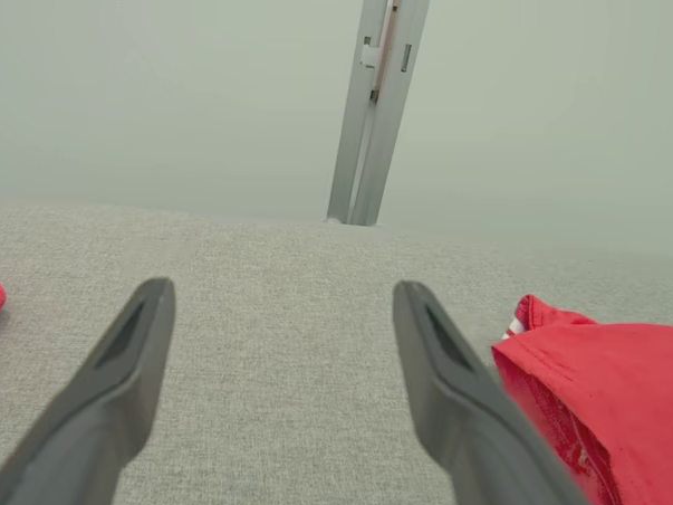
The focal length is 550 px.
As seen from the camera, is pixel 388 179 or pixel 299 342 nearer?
pixel 299 342

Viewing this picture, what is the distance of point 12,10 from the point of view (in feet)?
2.116

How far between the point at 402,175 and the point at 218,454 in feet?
2.090

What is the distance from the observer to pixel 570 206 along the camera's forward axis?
893 millimetres

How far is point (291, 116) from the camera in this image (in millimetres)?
769

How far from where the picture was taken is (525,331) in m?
0.339

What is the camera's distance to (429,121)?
2.603ft

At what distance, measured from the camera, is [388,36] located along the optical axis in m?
0.739

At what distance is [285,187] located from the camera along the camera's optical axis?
815mm

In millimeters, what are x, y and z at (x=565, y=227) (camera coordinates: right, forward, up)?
(359, 909, 40)

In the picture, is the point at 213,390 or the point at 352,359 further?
the point at 352,359

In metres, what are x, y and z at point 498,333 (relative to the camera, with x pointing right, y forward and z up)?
(0.105, 0.369, -0.053)

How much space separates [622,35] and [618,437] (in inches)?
27.17

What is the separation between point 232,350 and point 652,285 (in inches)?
15.06

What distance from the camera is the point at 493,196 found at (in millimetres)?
863

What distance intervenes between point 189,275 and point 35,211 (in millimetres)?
172

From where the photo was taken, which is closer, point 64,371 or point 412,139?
point 64,371

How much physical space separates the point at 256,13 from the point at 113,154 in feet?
0.909

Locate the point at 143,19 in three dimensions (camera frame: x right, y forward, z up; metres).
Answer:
(-0.247, 0.677, 0.301)

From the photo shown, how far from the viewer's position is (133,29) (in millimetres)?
681

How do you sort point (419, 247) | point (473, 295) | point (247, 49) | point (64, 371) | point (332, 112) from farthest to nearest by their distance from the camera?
point (332, 112) > point (247, 49) > point (419, 247) > point (473, 295) > point (64, 371)

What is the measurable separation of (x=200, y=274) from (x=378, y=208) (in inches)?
19.88

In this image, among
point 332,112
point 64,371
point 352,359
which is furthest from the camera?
point 332,112
